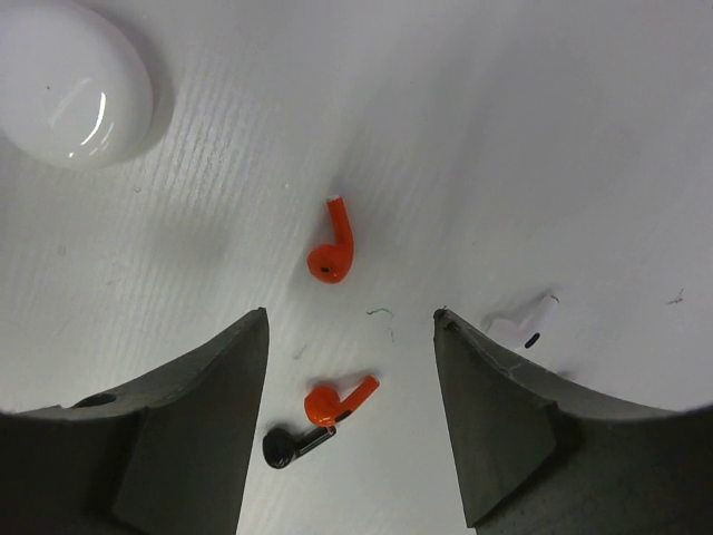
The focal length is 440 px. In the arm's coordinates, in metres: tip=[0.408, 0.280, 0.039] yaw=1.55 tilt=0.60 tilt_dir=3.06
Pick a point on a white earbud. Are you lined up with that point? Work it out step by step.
White earbud: pixel (516, 333)
Spot straight below the gripper: (348, 293)
Offset right in the image ≈ 0.066 m
Offset up in the image ≈ -0.015 m
Image right, in the arm's axes = (cos(yaw), sin(yaw)) = (cos(1.55), sin(1.55)) = (0.021, 1.000)
Image up, in the arm's axes = (-sin(yaw), cos(yaw)) = (-1.000, 0.021)
Move = offset right × image right + offset up × image up = 0.066 × (0.021, 1.000) + (-0.015) × (-1.000, 0.021) = (0.016, 0.066) m
New position = tip + move = (0.408, 0.280) + (0.016, 0.066) = (0.424, 0.346) m
Distance to move = √(0.016² + 0.066²) = 0.068 m
Lined up (within 0.02 m)? 0.068 ≥ 0.02, so no
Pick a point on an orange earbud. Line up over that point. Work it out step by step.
Orange earbud: pixel (330, 261)
Spot straight below the gripper: (348, 293)
Offset right in the image ≈ -0.007 m
Offset up in the image ≈ 0.017 m
Image right, in the arm's axes = (cos(yaw), sin(yaw)) = (cos(1.55), sin(1.55)) = (0.021, 1.000)
Image up, in the arm's axes = (-sin(yaw), cos(yaw)) = (-1.000, 0.021)
Move = offset right × image right + offset up × image up = -0.007 × (0.021, 1.000) + 0.017 × (-1.000, 0.021) = (-0.017, -0.007) m
New position = tip + move = (0.408, 0.280) + (-0.017, -0.007) = (0.391, 0.273) m
Distance to move = √((-0.017)² + (-0.007)²) = 0.018 m
Lined up before the move (within 0.02 m)? 0.018 < 0.02, so yes
